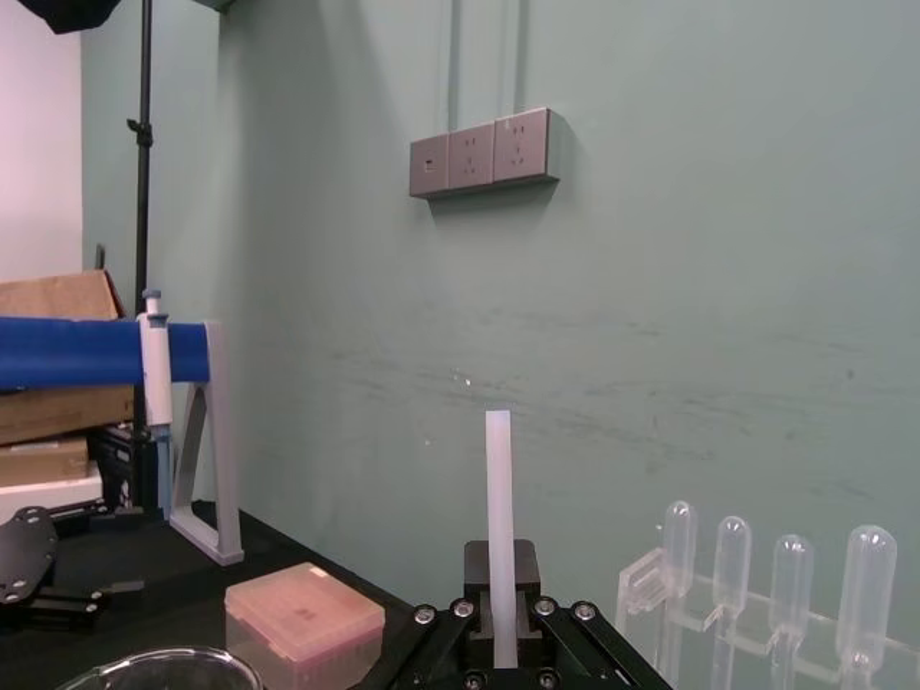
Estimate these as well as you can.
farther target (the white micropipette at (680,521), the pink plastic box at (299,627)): The pink plastic box
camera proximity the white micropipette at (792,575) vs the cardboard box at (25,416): The white micropipette
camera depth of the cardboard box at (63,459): 156.2 cm
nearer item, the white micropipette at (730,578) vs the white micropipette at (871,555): The white micropipette at (871,555)
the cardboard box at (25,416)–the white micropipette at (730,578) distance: 189.9 cm
